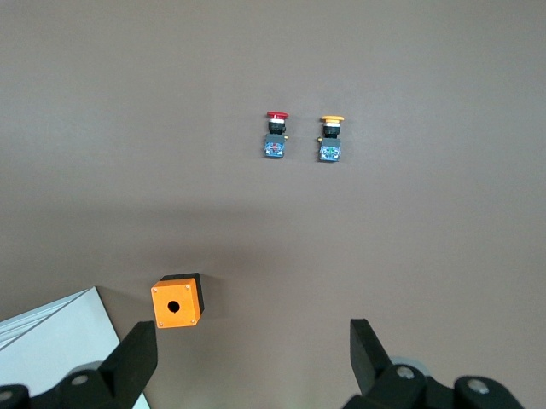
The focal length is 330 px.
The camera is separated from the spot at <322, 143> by 57.1 centimetres.
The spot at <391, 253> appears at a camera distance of 62.3 centimetres.
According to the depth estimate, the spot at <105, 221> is 63.1 centimetres from the camera.
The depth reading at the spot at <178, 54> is 58.4 centimetres.
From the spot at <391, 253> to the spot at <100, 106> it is 60.5 centimetres.
